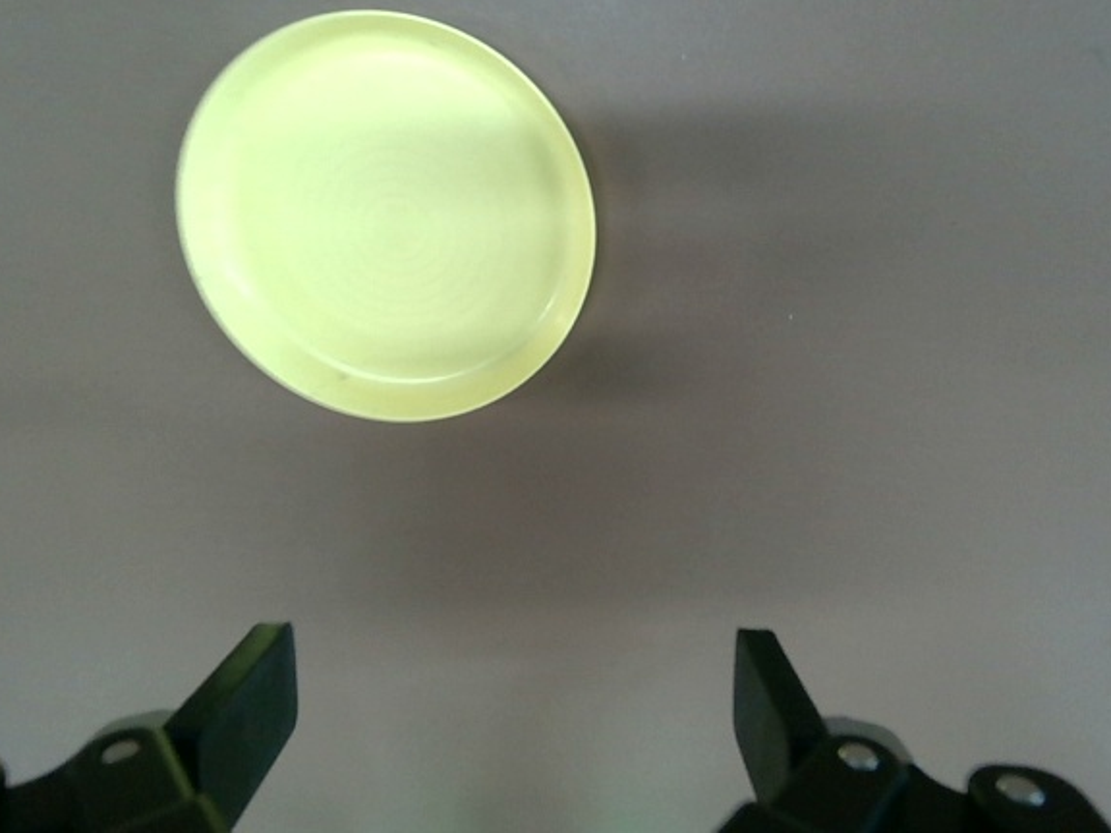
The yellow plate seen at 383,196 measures 190 millimetres across.
